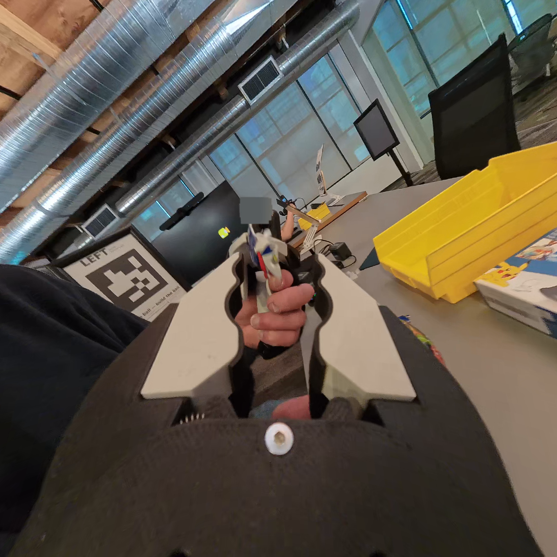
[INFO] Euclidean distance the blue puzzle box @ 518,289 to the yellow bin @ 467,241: 9 centimetres
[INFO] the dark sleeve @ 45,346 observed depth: 27 centimetres
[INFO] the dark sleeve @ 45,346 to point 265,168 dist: 524 centimetres
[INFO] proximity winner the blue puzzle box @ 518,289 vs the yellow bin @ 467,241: the blue puzzle box
